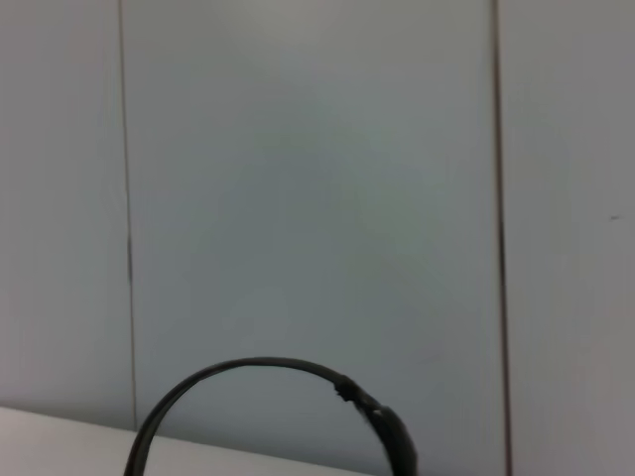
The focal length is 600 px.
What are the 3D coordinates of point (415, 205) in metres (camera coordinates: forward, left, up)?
(0.483, -0.073, 0.027)

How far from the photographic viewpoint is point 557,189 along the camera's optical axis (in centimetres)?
42.9

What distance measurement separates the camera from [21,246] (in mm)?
700

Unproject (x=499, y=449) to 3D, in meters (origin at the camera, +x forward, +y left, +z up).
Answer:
(0.462, -0.134, -0.161)

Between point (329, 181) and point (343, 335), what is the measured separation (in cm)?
13.4

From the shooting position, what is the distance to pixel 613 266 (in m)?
0.41

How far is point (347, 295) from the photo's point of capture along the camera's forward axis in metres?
0.52

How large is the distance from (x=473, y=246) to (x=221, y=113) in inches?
10.56

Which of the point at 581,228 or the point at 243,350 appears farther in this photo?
the point at 243,350

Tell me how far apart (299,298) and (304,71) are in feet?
0.66

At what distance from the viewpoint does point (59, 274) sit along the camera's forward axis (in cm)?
67.9

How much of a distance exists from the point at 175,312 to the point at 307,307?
155 millimetres

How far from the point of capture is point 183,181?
59.8 centimetres

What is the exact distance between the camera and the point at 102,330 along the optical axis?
2.155 feet

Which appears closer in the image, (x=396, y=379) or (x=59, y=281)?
(x=396, y=379)

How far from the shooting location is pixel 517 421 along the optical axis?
0.45 metres

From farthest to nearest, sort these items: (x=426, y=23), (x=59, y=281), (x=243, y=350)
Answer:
1. (x=59, y=281)
2. (x=243, y=350)
3. (x=426, y=23)

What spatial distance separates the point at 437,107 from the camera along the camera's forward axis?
0.47 meters

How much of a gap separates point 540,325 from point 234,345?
283 millimetres

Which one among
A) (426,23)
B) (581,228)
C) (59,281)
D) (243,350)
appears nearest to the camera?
(581,228)

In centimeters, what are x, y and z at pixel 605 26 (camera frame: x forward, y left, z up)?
(40.6, -18.9, 14.3)

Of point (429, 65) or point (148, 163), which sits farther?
point (148, 163)

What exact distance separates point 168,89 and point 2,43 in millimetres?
247
